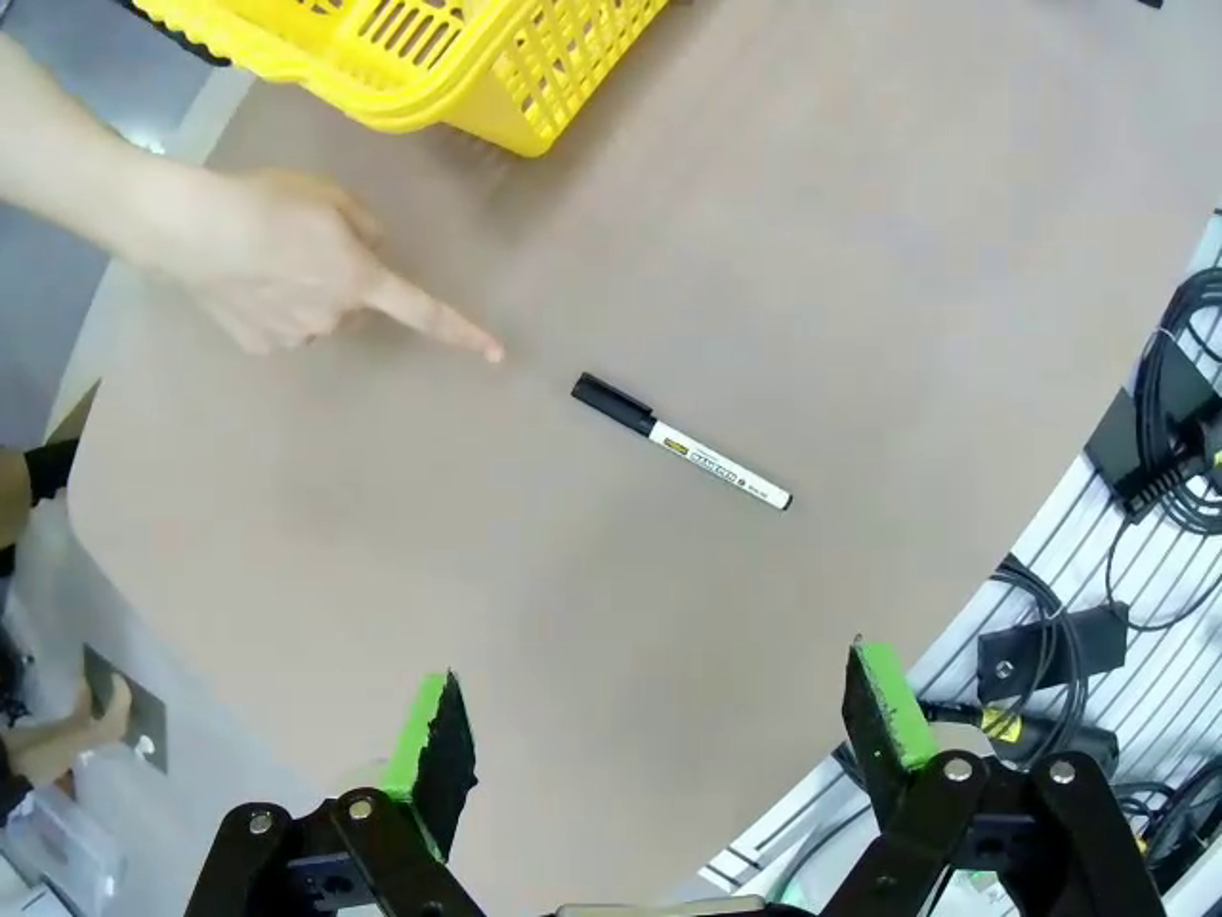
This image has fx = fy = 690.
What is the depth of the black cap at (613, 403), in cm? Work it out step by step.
Physical span: about 4.9 cm
Edges: (577, 383), (652, 425)
Span in the image = sqrt((652 - 577)^2 + (425 - 383)^2) = 86 px
Depth = focal length * physical span / span in the image = 690 * 4.9 / 86 = 39.3 cm
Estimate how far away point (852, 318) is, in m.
0.368
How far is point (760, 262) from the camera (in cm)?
37.1
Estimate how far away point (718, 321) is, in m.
0.379
